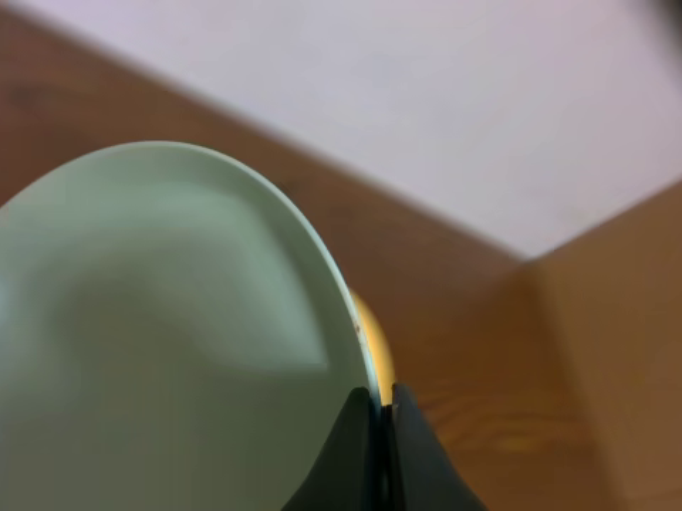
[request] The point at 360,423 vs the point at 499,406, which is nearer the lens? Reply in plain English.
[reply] The nearer one is the point at 360,423.
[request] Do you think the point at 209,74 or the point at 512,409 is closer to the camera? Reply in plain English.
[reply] The point at 209,74 sits closer.
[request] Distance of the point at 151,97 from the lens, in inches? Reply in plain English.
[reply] The point at 151,97 sits about 17.8 inches away.
